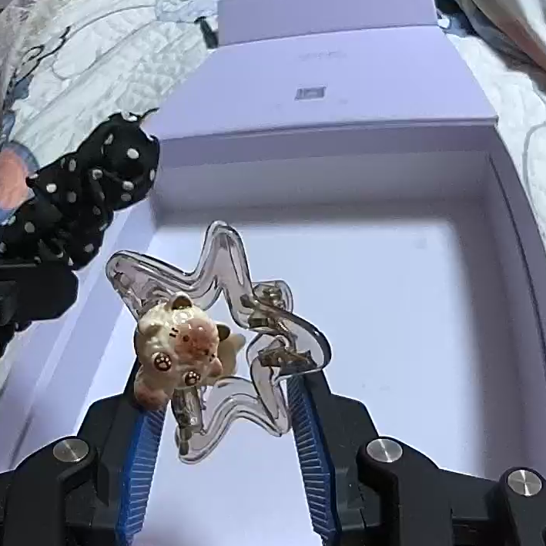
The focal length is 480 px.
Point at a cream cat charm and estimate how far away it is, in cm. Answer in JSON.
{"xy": [183, 346], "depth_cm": 9.0}
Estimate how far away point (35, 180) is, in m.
0.131
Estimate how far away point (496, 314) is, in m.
0.206
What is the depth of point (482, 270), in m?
0.226
